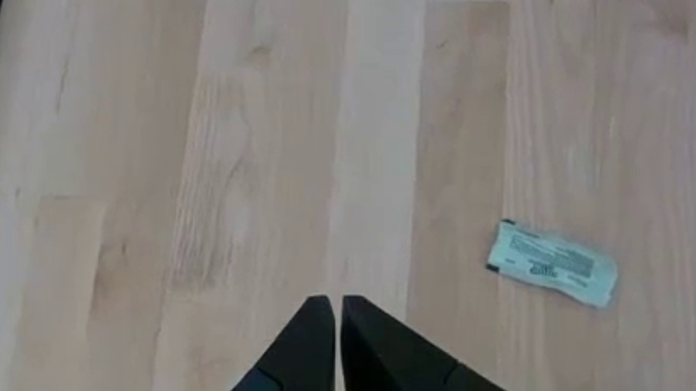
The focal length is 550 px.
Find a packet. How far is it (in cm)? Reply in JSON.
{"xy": [552, 261], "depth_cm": 28.3}
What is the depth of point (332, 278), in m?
0.308
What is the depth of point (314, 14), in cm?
34.4
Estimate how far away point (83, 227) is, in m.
0.345
